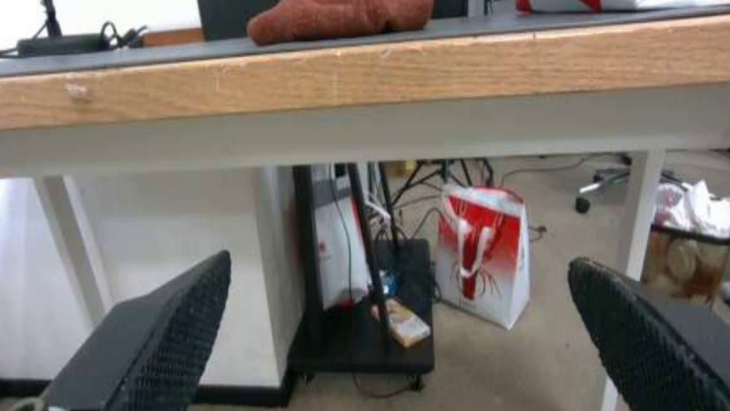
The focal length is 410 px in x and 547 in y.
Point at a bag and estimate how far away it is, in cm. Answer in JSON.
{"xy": [482, 252], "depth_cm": 136.8}
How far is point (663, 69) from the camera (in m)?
0.202
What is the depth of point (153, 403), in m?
0.080
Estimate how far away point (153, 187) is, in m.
0.997
